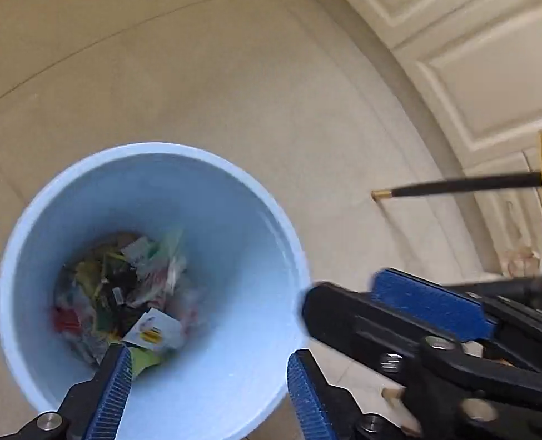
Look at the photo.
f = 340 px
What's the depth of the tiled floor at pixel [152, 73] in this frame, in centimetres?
~61.8 centimeters
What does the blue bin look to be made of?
Plastic, by the look of it
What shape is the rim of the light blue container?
Round, roughly circular
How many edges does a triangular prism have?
A triangular prism has nine edges.
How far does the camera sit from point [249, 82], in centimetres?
~73.1 centimeters
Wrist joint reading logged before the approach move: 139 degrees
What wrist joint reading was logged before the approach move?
139 degrees
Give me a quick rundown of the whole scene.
The camera looks down into a light blue bin with a small pile of mixed litter at the bottom, standing on a beige tiled floor. Black gripper parts with ridged blue pads show at the lower edge, and more black hardware is on the right. Cream panelled woodwork is visible in the top right corner.
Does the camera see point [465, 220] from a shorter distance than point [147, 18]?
no
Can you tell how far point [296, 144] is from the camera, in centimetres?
~75.2 centimeters
